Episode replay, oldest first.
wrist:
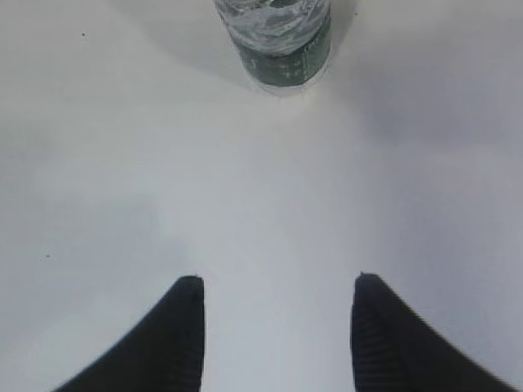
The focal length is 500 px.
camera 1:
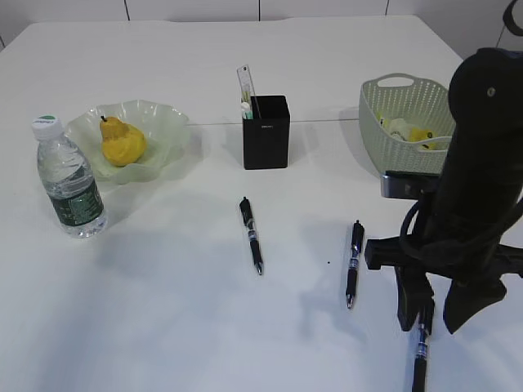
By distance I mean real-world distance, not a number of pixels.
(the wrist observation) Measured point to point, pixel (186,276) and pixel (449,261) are 6.6 inches apart.
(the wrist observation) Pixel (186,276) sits 13.2 inches from the camera.
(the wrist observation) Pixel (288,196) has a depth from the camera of 13.1 inches.
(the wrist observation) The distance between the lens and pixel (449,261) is 12.3 inches.
